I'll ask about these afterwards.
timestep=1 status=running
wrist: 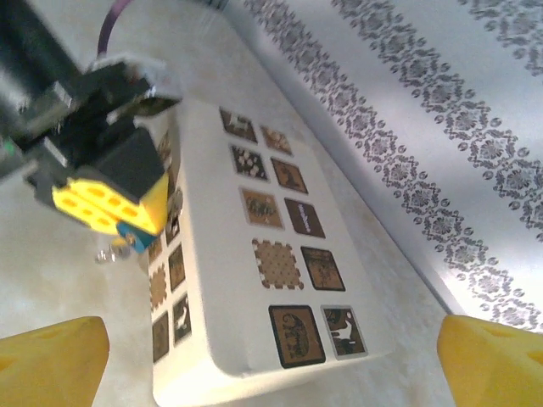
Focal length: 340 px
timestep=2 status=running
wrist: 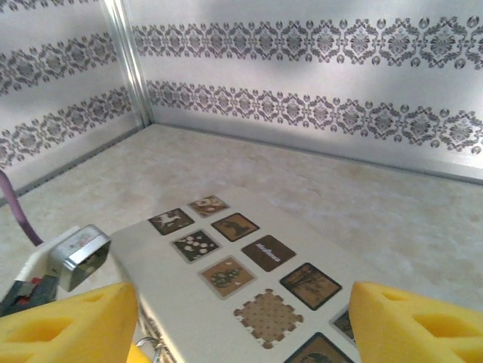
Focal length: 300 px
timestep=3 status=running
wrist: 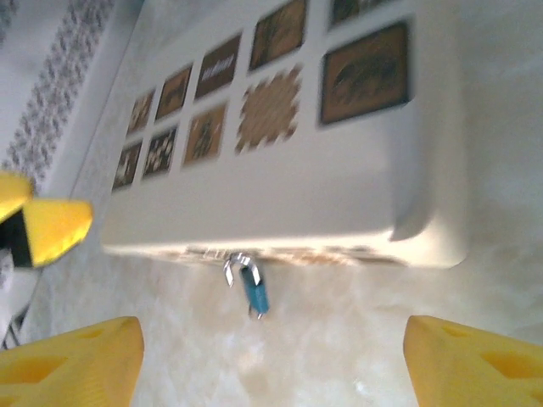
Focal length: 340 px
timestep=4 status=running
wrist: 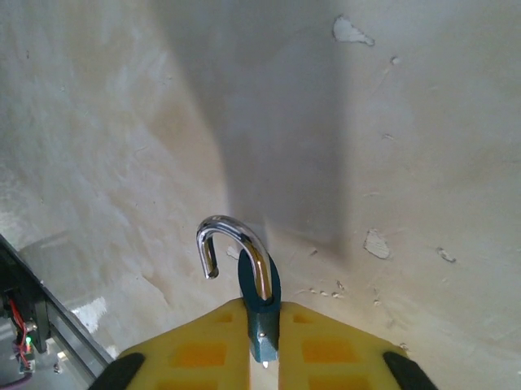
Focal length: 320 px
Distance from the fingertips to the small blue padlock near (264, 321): 0.7 cm.
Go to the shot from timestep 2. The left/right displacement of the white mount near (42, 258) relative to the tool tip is 14.2 cm left.
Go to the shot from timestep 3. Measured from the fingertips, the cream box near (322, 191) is 5.8 cm away.
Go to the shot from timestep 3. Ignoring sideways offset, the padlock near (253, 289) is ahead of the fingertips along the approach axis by 10.0 cm.
